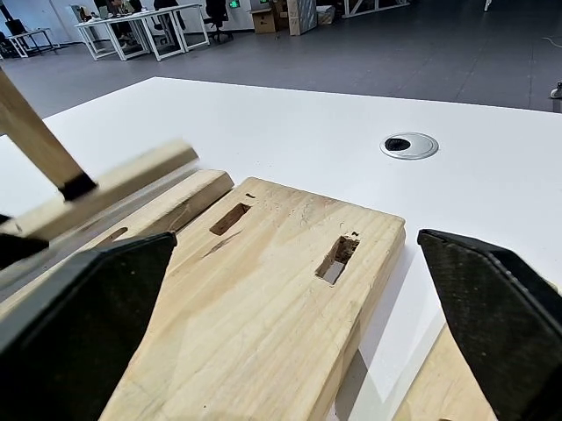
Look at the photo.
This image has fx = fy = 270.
Between the point at (264, 113) and the point at (283, 380), the one lying at greater depth is the point at (264, 113).
The depth at the point at (468, 178) is 0.238 m.
The straight-line distance between the point at (468, 178) and the point at (180, 356) is 0.261 m.
In this image, the depth of the point at (372, 203) is roughly 0.233 m.
